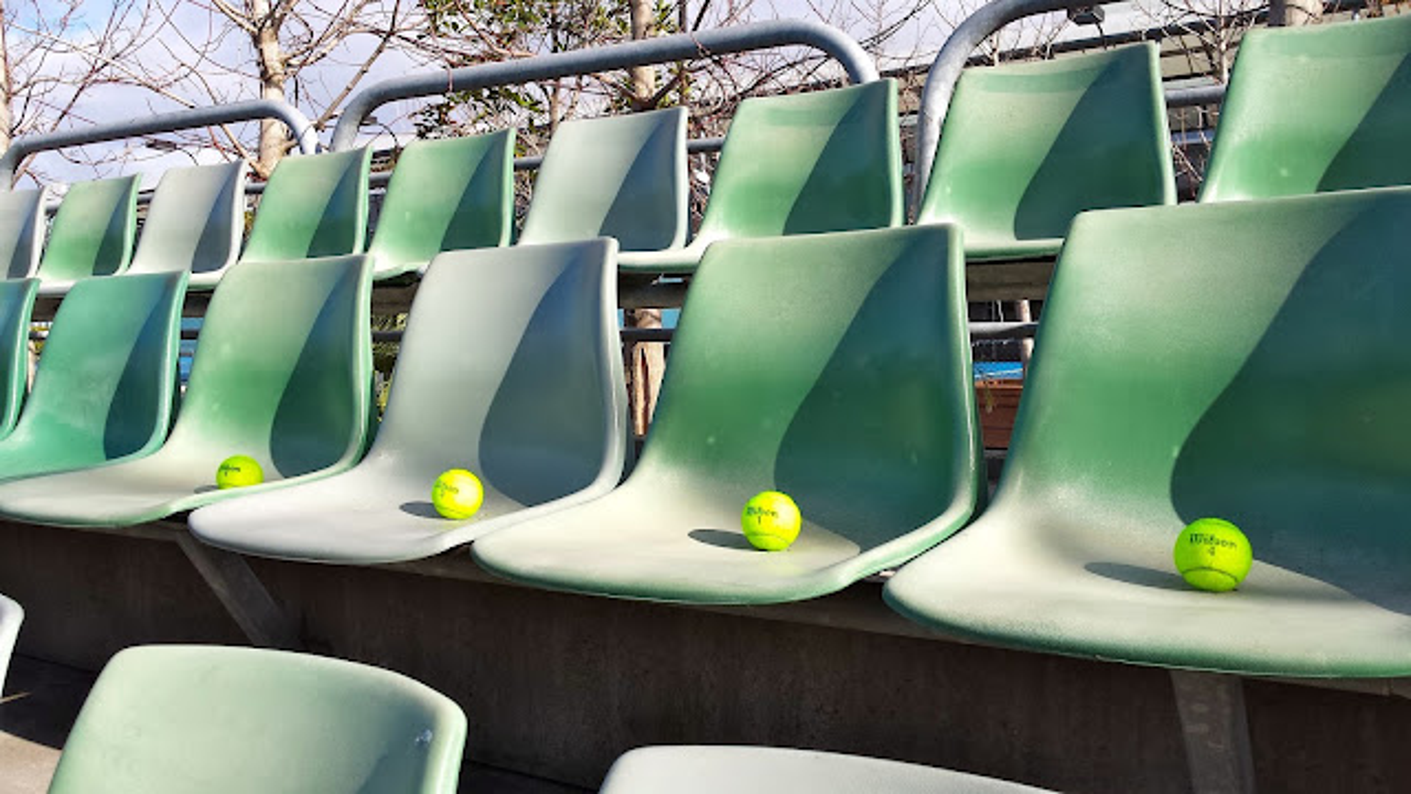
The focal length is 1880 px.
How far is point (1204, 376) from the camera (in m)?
1.967
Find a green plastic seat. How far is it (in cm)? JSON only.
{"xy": [785, 422], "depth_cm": 215.0}
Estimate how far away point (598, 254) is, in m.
2.319
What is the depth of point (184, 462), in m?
2.589
